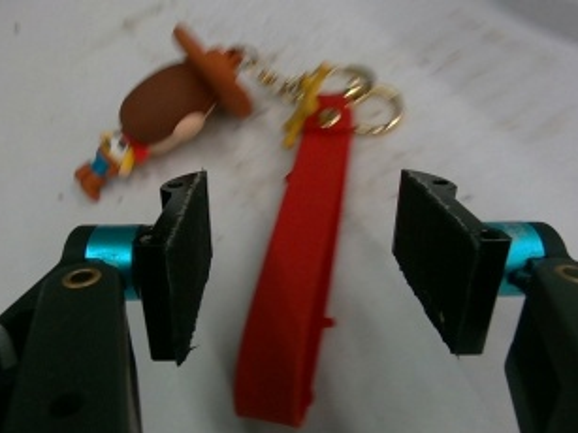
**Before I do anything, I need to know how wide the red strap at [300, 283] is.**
Approximately 19 mm.

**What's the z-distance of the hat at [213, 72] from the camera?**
Approximately 137 mm.

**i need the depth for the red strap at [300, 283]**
Approximately 112 mm.

